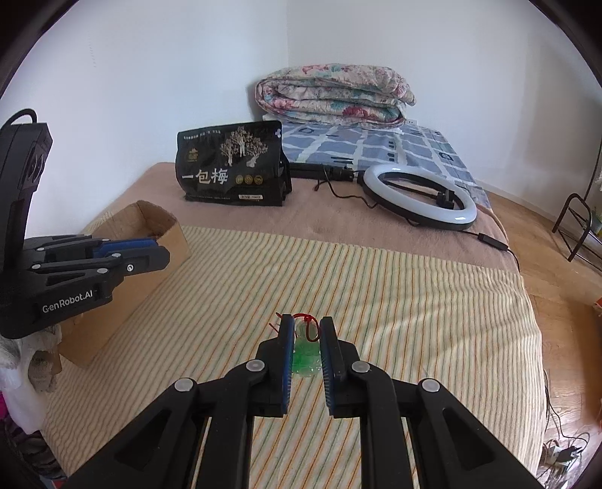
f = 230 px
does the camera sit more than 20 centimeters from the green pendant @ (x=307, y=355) no
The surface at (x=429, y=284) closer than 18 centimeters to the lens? no
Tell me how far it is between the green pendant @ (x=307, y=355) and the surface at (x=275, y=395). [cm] 4.8 centimeters
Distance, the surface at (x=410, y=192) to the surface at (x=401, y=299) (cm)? 28.9 centimeters
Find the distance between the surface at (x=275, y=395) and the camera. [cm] 6.5 centimeters
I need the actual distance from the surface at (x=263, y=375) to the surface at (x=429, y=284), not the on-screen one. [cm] 26.3 centimeters
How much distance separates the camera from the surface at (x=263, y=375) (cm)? 7.1 centimeters
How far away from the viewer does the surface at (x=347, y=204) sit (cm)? 40.7 centimeters
